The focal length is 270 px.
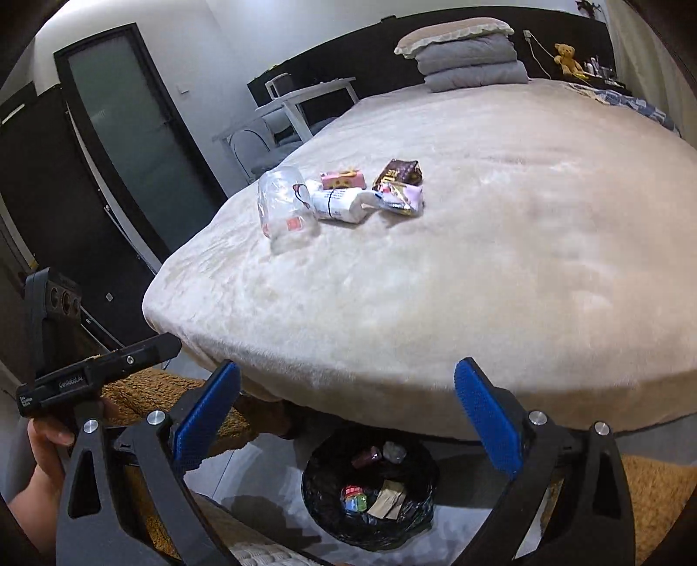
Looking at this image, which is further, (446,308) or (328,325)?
(328,325)

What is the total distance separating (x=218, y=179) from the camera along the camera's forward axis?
1652 mm

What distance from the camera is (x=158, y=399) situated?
27.1 centimetres

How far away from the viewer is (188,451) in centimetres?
6.1

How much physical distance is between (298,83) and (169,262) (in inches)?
78.91

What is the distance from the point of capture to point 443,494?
404 millimetres

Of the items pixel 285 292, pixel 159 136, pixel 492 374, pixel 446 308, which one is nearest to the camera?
pixel 492 374

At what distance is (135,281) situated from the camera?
3.548 ft

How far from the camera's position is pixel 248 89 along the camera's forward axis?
176.9 centimetres

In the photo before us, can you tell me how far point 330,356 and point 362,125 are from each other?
787 mm

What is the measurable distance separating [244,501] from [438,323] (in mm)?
734

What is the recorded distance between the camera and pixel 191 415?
0.070m

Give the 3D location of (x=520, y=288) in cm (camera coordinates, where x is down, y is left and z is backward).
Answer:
(-0.1, -13.1, -16.9)

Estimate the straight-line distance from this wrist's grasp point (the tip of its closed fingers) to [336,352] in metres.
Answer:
0.084

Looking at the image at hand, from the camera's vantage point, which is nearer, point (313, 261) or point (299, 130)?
point (313, 261)

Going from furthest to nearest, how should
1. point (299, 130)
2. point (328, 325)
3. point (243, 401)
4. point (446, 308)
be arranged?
point (299, 130), point (243, 401), point (328, 325), point (446, 308)

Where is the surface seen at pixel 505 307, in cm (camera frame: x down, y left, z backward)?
(1.3, -11.5, -16.7)

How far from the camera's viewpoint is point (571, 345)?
12.9cm

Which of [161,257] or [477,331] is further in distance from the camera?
[161,257]

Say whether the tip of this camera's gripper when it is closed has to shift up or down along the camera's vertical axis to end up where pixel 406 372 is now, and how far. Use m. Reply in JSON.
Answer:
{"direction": "down", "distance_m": 0.023}

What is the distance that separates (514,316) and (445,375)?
6.5cm

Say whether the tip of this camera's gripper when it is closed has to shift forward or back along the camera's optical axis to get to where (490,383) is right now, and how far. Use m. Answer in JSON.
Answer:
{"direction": "back", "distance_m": 0.043}

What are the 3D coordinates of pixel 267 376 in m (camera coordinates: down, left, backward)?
(0.096, 0.085, -0.274)

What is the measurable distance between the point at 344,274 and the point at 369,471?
0.478 metres

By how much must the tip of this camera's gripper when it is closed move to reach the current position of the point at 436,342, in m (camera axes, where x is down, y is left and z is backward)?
(0.001, -0.063, -0.050)

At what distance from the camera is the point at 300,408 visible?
0.616 m

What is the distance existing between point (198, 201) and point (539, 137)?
1843 mm
